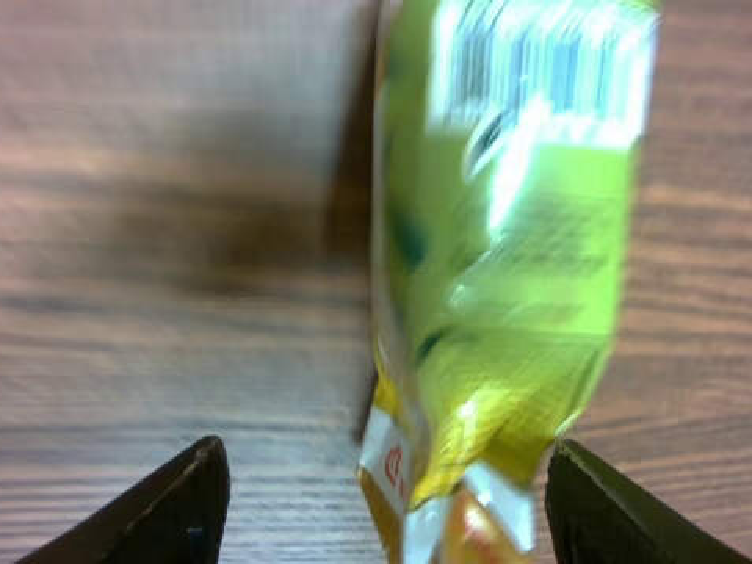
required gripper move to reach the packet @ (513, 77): Right by 20 millimetres, up by 67 millimetres and forward by 14 millimetres
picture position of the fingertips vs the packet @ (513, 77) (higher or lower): Lower
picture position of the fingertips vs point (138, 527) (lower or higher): Higher
